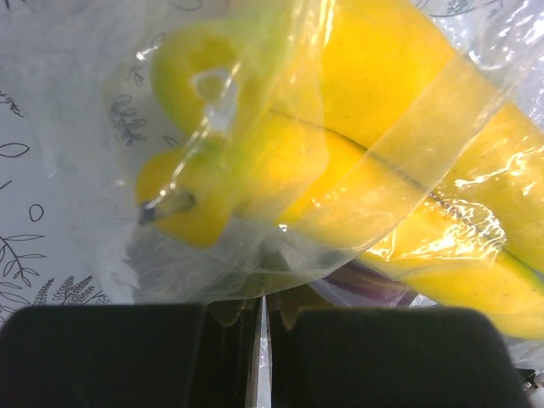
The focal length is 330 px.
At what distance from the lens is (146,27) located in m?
0.08

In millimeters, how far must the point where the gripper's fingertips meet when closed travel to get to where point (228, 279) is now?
52

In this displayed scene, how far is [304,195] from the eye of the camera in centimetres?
10.4

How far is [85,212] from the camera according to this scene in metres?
0.10

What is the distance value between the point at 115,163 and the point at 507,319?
0.503 ft

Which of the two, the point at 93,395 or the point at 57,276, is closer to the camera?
the point at 93,395

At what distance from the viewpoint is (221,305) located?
77 millimetres

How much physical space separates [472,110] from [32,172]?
0.13 meters

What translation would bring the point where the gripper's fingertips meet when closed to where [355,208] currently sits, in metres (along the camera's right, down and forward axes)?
(0.030, -0.017, -0.042)

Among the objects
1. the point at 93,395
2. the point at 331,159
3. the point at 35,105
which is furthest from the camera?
the point at 331,159

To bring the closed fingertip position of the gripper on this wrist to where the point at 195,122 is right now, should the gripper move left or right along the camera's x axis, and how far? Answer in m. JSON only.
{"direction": "left", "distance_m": 0.018}

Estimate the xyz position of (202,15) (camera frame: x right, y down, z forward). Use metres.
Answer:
(-0.015, -0.046, 0.080)

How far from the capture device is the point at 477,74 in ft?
0.33

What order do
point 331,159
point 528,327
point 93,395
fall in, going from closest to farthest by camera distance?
1. point 93,395
2. point 331,159
3. point 528,327

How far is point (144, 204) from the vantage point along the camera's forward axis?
10.6 cm

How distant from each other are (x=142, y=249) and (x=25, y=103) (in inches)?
2.32

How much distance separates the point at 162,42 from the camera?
8.1 cm

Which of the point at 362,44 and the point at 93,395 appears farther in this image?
the point at 362,44

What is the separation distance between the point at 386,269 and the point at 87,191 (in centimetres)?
10.1

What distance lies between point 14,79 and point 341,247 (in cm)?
10.0

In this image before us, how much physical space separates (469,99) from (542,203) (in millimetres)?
45

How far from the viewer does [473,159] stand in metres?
0.11

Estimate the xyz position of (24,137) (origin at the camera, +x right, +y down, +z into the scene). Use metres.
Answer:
(-0.060, -0.017, 0.082)

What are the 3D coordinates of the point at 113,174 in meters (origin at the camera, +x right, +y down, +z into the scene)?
(-0.045, -0.010, 0.098)

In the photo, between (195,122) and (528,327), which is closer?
(195,122)

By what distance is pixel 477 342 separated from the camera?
3.1 centimetres

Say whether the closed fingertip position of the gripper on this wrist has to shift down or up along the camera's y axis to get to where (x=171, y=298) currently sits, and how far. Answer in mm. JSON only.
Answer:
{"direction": "down", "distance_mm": 21}
